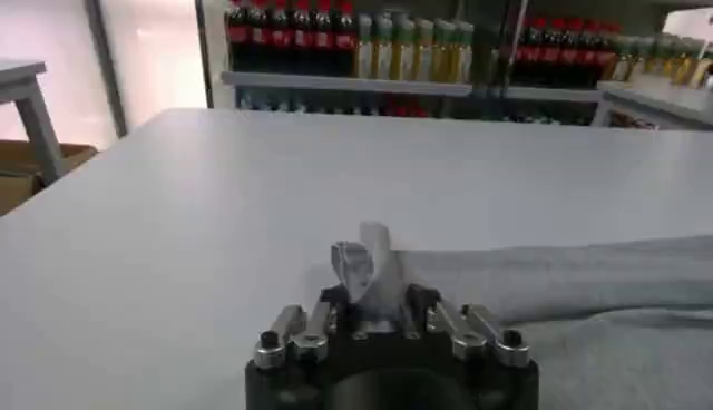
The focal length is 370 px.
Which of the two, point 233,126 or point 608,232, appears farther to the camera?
point 233,126

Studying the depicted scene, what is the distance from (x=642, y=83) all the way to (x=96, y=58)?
2225 mm

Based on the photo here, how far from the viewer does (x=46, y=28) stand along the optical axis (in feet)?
5.501

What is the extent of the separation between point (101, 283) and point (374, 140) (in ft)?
1.181

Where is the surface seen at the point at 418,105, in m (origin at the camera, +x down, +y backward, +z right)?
(-0.424, -1.494, 0.247)

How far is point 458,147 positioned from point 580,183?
0.157m

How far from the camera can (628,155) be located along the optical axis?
0.535m

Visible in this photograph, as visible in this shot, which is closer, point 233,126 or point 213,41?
point 233,126

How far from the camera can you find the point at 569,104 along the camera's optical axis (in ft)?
5.252

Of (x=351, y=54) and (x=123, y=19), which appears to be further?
(x=123, y=19)

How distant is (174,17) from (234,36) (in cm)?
73.7

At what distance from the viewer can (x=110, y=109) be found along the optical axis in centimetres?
183.8

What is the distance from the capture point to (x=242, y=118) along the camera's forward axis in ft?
1.819

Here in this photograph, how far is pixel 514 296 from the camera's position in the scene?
0.728ft

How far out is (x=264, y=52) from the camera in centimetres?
125.0

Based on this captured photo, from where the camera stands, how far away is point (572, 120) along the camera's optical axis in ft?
5.238

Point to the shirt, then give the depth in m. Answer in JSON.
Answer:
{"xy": [579, 290], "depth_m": 0.227}

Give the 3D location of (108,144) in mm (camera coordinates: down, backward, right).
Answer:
(-351, -1957, -1337)
